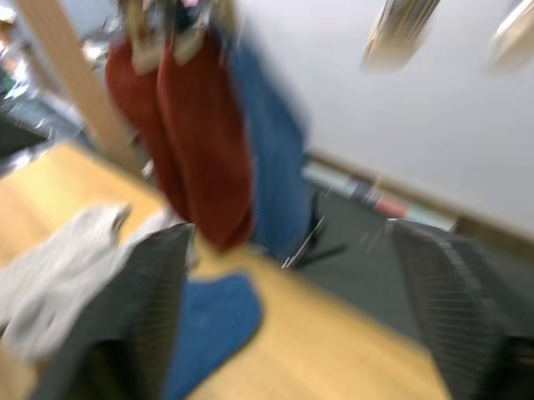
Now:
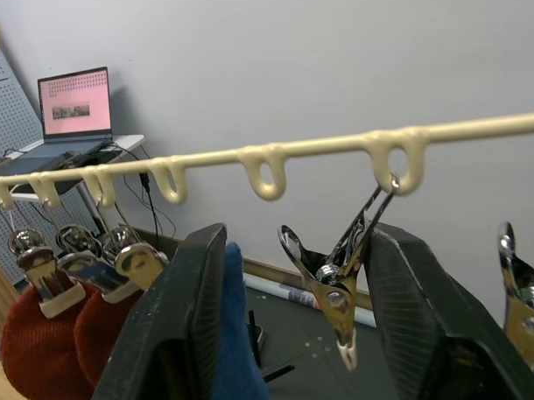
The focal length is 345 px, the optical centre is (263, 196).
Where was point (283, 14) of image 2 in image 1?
out of view
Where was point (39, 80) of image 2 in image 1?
out of view
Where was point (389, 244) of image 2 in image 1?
on the gripper
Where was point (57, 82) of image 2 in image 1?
out of view
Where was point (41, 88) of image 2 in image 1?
out of view
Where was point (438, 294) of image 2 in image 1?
on the gripper
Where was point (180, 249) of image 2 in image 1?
on the gripper
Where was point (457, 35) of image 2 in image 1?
out of view
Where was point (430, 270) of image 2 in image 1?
on the gripper
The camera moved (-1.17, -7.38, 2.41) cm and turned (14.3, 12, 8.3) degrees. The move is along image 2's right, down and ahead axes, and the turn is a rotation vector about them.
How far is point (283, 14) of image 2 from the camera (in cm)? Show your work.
Match in image 1: out of view, so can't triangulate
Estimated depth ≈ 80.1 cm
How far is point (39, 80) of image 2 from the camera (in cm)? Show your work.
Match in image 1: out of view, so can't triangulate
Estimated depth ≈ 122.9 cm
